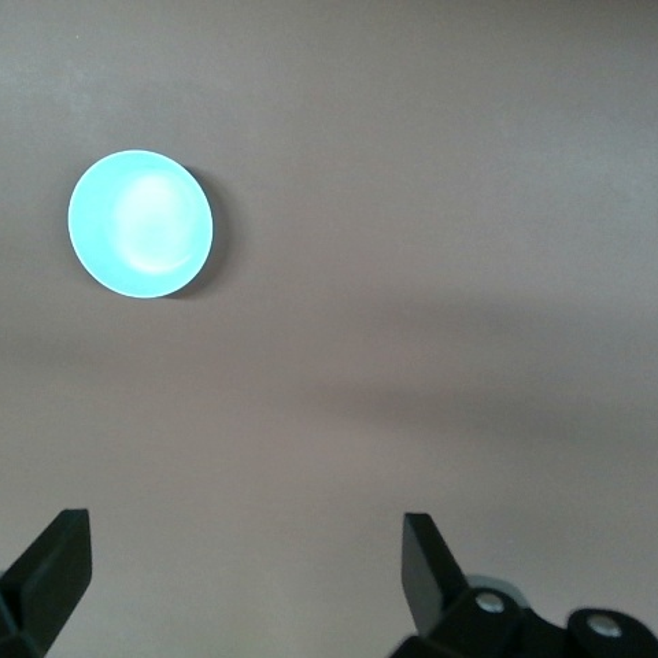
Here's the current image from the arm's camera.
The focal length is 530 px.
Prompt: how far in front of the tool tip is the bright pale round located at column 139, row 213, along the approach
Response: 13 in

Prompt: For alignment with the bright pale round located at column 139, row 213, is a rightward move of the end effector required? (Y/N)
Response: N

